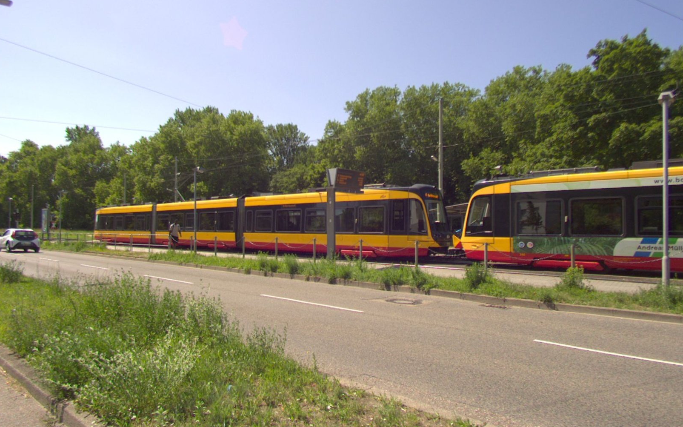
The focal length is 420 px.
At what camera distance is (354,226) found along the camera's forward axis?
20.3 metres

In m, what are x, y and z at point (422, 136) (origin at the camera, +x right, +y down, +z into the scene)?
(11.52, -10.75, 61.43)

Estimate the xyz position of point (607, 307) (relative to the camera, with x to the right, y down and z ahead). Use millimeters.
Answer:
(5106, 1755, 8409)

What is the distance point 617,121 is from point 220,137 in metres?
62.0

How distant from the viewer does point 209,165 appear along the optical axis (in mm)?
78289

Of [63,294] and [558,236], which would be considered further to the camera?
[558,236]

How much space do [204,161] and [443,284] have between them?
73.2m

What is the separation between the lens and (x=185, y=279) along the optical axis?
13.4 meters

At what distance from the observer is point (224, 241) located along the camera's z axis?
2674cm

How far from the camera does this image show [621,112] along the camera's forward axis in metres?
31.4

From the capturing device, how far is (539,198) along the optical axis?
1519cm

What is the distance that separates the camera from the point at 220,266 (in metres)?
16.4

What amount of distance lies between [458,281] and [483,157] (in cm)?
5412

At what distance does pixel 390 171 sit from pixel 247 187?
28.9 metres

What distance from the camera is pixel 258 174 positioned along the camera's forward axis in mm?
78897

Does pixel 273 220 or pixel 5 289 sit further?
pixel 273 220

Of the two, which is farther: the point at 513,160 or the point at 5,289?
the point at 513,160

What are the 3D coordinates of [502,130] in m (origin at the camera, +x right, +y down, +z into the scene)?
(19.91, -9.99, 53.84)

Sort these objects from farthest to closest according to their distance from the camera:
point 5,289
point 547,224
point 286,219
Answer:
point 286,219 → point 547,224 → point 5,289

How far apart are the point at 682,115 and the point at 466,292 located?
30.5m

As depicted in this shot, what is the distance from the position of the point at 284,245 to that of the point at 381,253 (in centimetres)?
635

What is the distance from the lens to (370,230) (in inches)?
882

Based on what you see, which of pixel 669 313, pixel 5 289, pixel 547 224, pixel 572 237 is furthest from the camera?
pixel 547 224
